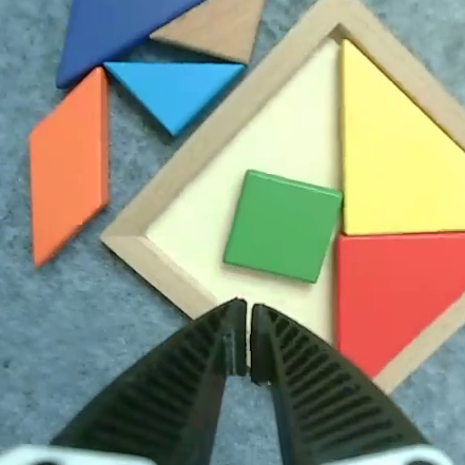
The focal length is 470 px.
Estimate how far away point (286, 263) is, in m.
0.171
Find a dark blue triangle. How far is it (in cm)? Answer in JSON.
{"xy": [126, 15], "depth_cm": 15.8}
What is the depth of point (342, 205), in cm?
17.2
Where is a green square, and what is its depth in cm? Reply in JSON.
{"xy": [284, 226], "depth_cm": 17.0}
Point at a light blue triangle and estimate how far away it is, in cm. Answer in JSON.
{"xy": [178, 89], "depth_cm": 16.3}
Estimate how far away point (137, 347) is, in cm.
18.7
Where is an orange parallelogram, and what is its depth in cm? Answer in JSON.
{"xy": [69, 177], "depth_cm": 16.7}
